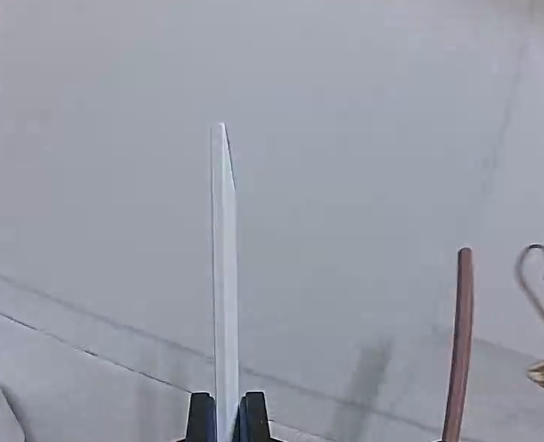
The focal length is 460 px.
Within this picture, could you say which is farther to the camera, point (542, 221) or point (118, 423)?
point (118, 423)

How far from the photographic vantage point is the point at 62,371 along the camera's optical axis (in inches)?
11.26

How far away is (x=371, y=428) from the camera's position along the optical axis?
259 millimetres

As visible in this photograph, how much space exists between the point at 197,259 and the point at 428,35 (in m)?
0.179

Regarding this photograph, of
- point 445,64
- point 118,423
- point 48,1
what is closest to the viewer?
point 445,64

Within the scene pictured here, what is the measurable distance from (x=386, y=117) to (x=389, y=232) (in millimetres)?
61

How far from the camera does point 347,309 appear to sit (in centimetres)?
25.0

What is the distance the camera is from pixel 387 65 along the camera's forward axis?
225 mm

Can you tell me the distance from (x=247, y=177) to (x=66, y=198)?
115 mm

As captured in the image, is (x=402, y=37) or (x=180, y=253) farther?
(x=180, y=253)

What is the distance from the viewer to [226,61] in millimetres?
237

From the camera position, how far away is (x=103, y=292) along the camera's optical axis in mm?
271

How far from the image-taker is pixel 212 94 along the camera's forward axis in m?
0.241

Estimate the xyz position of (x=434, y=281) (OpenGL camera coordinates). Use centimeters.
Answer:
(9.0, -3.1, -24.0)

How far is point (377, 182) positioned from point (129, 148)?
13.9cm

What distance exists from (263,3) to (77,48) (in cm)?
11.3

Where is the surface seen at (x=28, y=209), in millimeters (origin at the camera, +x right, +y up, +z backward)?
(-157, 12, -268)

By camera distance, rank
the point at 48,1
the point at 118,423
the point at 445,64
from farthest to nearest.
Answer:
the point at 118,423 > the point at 48,1 > the point at 445,64

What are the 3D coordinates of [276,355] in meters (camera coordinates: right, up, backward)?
(0.003, -0.079, -0.260)

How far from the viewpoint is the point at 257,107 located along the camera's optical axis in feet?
0.784

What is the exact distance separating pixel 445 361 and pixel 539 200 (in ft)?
0.353

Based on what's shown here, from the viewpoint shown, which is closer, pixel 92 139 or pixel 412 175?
pixel 412 175

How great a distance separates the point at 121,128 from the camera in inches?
9.88
